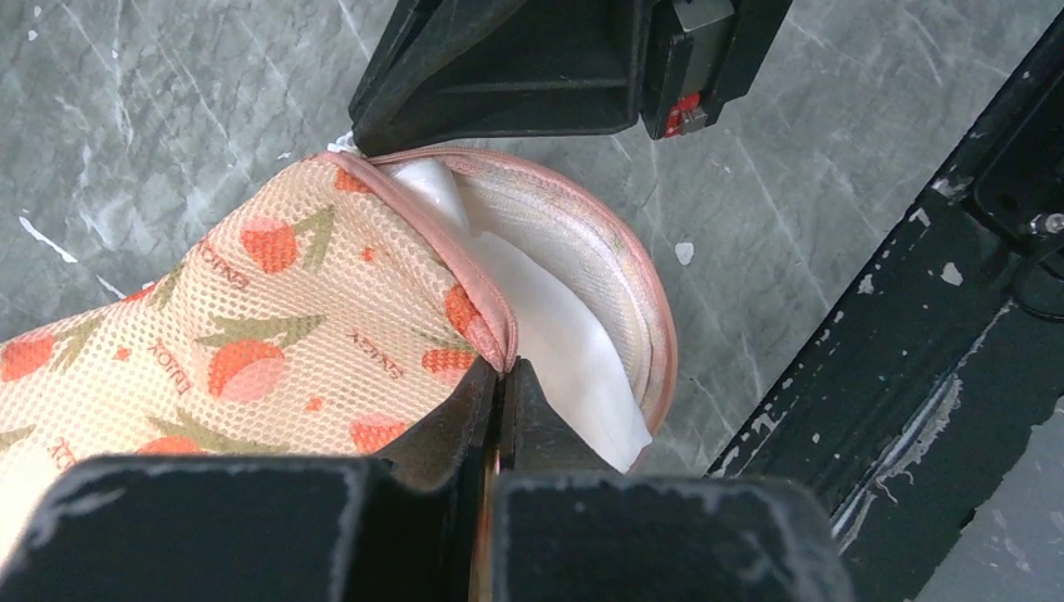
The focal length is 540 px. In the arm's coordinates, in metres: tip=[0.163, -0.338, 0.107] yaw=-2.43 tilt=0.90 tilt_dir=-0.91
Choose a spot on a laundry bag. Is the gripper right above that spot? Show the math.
Laundry bag: pixel (400, 264)
Spot straight below the gripper: (505, 345)
Error right in the image ≈ -0.031 m
Error up in the image ≈ 0.030 m
Image right, in the arm's axes = (cos(yaw), sin(yaw)) = (cos(-2.43), sin(-2.43)) = (-0.757, -0.653)
Image up, in the arm's axes = (-sin(yaw), cos(yaw)) = (0.653, -0.757)
Move = error right × image right + error up × image up = -0.031 × (-0.757, -0.653) + 0.030 × (0.653, -0.757) = (0.043, -0.002) m
Goal = tip + move = (0.163, -0.338) + (0.043, -0.002) = (0.206, -0.340) m
Length of the move = √(0.043² + (-0.002)²) = 0.043 m
Lined up (within 0.02 m)? 0.043 ≥ 0.02, so no
